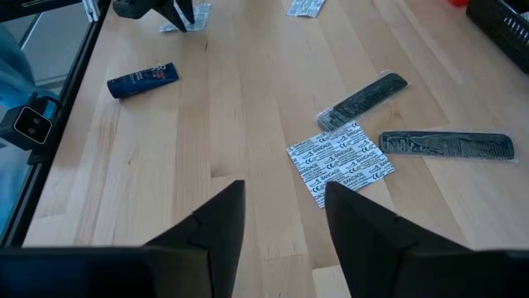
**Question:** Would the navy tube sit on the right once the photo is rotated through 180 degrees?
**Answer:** Yes

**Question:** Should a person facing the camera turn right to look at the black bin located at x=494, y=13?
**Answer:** No

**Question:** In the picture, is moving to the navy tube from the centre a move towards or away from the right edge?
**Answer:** Away from

